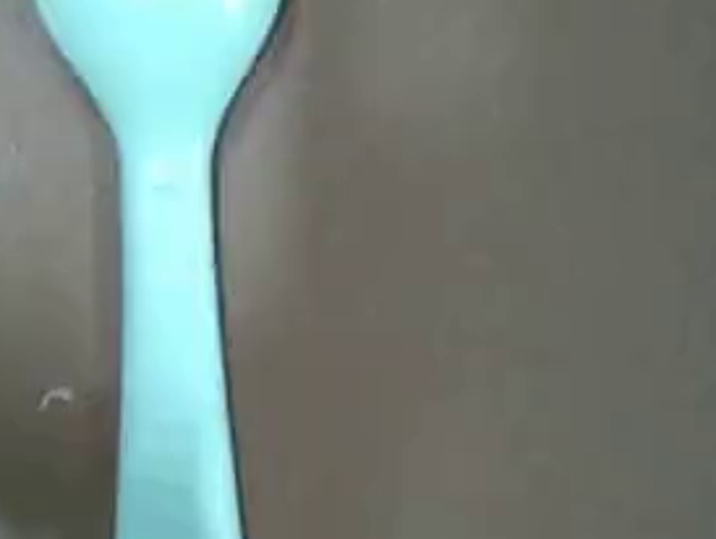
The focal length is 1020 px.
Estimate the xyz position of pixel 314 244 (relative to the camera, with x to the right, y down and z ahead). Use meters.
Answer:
(-0.006, -0.003, 0.144)

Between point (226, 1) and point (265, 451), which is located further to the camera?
point (265, 451)

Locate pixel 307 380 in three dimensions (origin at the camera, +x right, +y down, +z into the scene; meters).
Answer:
(-0.008, 0.016, 0.148)

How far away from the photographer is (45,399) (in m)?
0.14

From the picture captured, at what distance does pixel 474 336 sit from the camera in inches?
5.86

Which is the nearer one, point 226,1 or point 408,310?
point 226,1

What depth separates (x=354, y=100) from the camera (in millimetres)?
140

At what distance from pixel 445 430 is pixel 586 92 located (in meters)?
0.05

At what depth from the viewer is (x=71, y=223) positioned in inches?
5.53

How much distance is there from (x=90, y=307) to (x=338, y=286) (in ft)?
0.12

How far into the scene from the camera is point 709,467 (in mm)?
156

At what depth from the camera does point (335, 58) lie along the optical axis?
0.456 feet

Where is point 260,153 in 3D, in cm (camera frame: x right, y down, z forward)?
(-1.4, -1.6, 14.1)

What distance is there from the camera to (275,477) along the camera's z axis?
151 millimetres

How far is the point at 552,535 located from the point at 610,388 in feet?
0.08

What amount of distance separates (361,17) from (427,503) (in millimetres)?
71

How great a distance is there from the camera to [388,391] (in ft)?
0.49

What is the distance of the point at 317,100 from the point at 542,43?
31mm

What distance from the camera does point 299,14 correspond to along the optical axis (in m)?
0.14
